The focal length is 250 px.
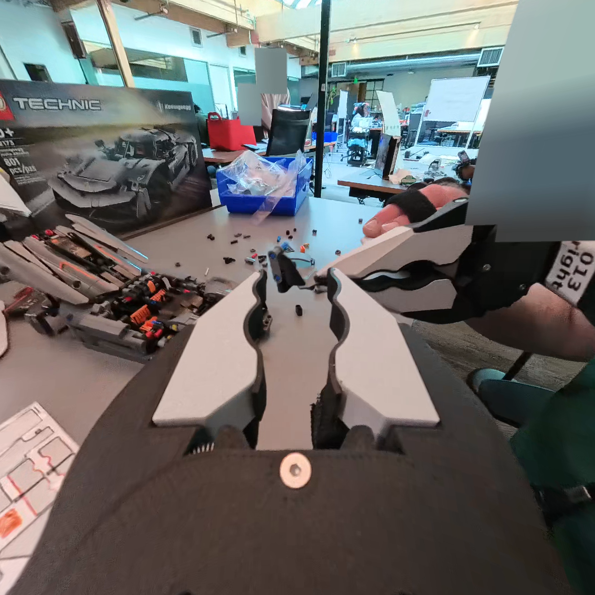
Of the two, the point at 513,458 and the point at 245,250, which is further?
the point at 245,250

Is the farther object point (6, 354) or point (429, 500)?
point (6, 354)

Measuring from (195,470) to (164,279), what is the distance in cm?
33.5

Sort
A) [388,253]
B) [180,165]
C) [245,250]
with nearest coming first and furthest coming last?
[388,253], [245,250], [180,165]

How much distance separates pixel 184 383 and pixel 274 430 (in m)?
0.172

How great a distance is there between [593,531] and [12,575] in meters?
0.361

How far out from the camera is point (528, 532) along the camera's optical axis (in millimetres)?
45

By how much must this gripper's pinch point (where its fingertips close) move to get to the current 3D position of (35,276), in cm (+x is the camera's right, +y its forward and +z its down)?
(-27.1, 10.6, -0.6)

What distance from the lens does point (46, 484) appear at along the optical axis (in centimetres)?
18.4

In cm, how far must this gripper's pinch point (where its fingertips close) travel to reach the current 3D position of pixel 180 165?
63.3

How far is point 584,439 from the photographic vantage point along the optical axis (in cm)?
20.1

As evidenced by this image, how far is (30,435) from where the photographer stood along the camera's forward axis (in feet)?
0.695

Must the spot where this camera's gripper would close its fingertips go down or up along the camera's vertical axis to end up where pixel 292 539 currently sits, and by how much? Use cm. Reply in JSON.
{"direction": "down", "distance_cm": 5.5}

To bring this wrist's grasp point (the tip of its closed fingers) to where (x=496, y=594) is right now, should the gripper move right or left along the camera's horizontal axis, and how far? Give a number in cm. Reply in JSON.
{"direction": "right", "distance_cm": 2.9}

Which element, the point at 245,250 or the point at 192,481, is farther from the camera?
the point at 245,250

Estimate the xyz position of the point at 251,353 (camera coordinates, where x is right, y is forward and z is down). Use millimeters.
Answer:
(-15, 80, 18)

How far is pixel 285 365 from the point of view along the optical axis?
271 mm

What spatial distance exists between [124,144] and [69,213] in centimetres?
17.5

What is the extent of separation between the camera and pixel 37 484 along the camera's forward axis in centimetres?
18.4

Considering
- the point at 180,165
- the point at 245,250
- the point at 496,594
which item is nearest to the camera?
the point at 496,594

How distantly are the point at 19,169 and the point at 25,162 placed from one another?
15 millimetres

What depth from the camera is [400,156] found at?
6.628 ft

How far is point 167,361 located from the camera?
0.256 feet

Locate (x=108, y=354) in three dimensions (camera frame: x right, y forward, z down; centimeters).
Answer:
(-21.5, 28.4, 6.5)

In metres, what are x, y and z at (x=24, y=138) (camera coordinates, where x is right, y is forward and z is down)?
(-0.439, 0.402, -0.256)

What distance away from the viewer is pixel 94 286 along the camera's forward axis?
27.5 cm

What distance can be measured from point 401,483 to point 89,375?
0.322m
